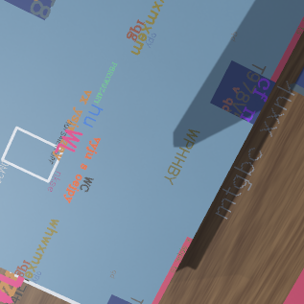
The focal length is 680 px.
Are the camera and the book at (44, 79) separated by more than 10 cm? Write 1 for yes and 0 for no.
1
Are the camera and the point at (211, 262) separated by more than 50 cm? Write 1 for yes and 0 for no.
0
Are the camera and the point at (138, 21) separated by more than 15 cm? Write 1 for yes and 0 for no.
1
